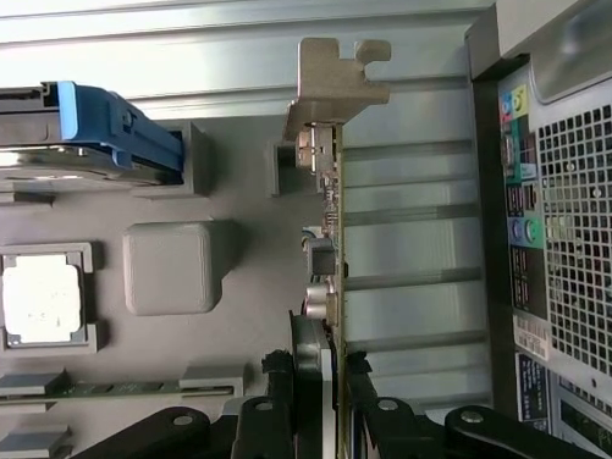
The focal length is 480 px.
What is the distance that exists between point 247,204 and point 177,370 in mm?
109

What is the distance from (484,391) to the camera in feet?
0.985

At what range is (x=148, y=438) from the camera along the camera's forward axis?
0.091m

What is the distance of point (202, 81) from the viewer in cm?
29.2

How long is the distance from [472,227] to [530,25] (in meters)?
0.124

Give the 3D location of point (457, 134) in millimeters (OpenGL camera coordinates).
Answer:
(93, 58, -294)

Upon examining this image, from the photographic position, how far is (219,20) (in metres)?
0.290

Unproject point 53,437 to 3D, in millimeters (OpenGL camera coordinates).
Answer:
(-148, -122, -279)

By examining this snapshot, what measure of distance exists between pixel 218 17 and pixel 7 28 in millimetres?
129

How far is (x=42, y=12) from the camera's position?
0.945ft

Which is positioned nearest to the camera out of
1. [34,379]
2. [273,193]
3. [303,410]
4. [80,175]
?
[303,410]

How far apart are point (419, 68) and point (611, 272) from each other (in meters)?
0.161

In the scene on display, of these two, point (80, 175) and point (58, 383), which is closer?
point (80, 175)

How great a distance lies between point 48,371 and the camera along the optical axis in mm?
285

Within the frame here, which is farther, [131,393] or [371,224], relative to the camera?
[371,224]

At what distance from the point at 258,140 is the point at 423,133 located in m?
0.101

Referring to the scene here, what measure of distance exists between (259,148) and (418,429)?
219 mm

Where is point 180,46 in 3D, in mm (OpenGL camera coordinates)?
(-77, 112, -290)

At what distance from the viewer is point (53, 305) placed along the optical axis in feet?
0.890

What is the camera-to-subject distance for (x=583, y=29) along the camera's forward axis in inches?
7.81

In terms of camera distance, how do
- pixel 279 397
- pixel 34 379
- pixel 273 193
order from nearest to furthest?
1. pixel 279 397
2. pixel 273 193
3. pixel 34 379

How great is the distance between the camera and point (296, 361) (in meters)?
0.139

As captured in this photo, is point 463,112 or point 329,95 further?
point 463,112
